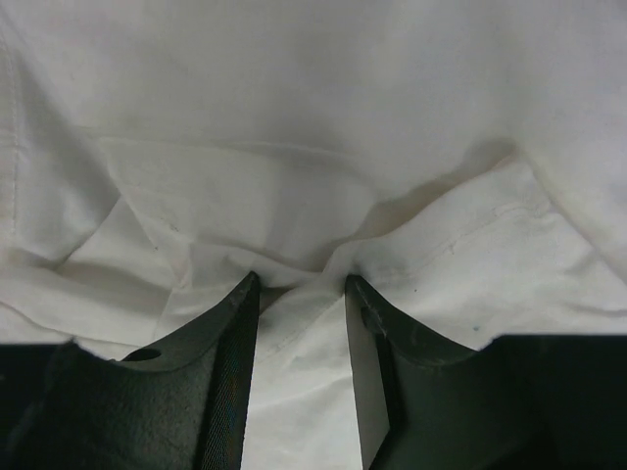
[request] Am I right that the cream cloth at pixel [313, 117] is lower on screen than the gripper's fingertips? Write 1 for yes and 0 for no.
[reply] 0.
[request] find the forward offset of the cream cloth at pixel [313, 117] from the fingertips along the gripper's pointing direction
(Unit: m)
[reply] The cream cloth at pixel [313, 117] is 0.024m ahead.
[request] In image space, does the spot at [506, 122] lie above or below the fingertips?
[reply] The spot at [506, 122] appears above the fingertips in the 2D image.
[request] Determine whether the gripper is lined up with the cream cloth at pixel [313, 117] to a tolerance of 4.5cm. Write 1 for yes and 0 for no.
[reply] 0
